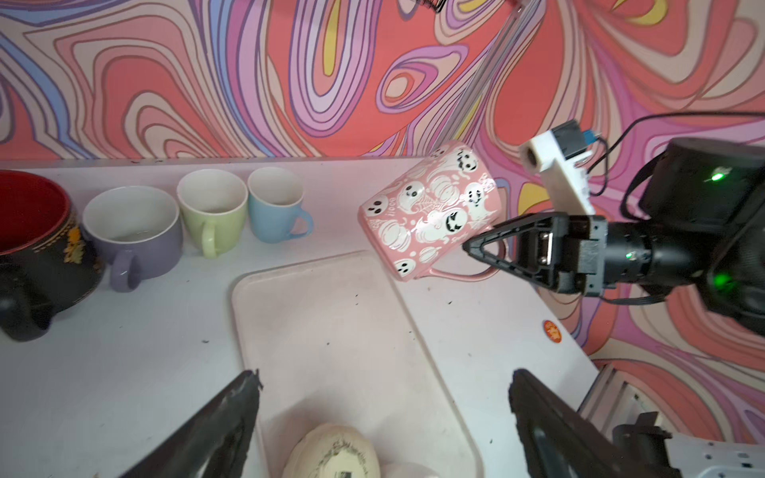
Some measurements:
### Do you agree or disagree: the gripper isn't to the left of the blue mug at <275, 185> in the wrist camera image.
agree

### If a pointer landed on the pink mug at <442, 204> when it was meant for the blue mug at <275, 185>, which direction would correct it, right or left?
left

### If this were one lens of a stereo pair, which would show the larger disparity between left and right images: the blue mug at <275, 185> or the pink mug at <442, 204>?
the pink mug

